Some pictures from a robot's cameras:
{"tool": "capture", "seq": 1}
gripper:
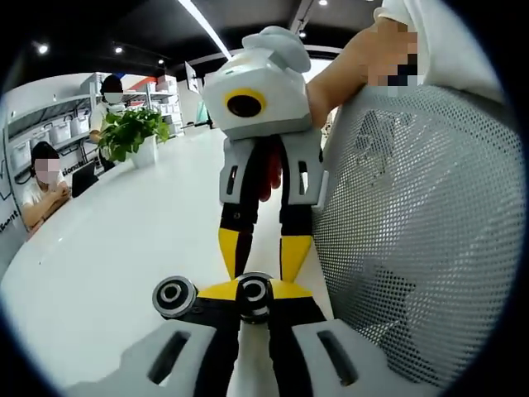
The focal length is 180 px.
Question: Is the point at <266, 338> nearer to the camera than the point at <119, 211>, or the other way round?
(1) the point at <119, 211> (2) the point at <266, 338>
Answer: 2

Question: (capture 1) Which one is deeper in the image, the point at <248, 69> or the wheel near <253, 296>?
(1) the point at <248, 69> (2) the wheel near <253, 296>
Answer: 2

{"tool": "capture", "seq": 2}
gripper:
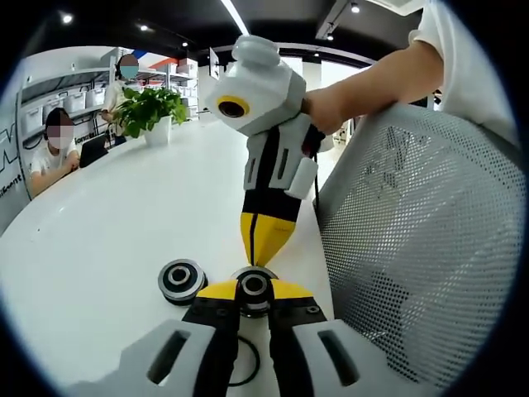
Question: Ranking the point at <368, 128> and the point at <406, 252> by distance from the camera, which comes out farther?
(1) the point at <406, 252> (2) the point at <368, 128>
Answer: 2

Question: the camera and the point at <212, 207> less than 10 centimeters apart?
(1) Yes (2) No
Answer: 2

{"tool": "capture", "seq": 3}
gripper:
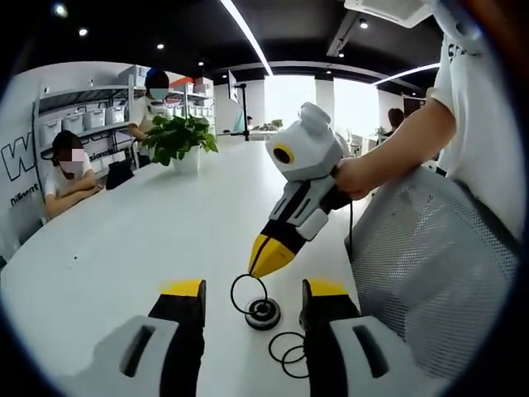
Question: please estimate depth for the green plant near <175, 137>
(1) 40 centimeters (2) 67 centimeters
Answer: 2

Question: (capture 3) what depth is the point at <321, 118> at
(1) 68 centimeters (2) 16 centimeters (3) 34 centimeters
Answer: 2

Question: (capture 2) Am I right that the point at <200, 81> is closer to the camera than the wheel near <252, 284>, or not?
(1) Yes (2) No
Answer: 2

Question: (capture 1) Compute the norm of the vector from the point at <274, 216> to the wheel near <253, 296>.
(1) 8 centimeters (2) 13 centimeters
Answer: 2

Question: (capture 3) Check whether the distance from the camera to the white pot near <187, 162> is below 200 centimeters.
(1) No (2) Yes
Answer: 2

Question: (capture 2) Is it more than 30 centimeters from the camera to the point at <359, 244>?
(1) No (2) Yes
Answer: 1

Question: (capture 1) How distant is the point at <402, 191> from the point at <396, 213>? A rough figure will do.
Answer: 2 centimeters

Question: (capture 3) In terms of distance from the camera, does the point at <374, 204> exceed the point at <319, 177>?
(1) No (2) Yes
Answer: 2

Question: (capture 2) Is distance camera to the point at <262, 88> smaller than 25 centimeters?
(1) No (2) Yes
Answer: 2

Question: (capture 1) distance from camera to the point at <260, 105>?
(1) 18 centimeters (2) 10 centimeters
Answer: 2

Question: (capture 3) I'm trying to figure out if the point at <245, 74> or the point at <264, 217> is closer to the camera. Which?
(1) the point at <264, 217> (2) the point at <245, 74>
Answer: 1

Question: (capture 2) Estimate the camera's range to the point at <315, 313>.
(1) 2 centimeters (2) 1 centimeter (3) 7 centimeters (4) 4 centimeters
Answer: 3

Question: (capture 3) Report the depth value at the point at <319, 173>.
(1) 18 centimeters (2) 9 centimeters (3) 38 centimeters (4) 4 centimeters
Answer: 1

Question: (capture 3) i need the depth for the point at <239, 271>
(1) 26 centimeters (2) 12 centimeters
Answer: 1

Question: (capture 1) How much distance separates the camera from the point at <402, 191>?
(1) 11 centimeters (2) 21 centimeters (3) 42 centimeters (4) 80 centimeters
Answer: 1

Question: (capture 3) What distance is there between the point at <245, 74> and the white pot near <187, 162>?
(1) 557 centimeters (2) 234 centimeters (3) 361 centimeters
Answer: 1

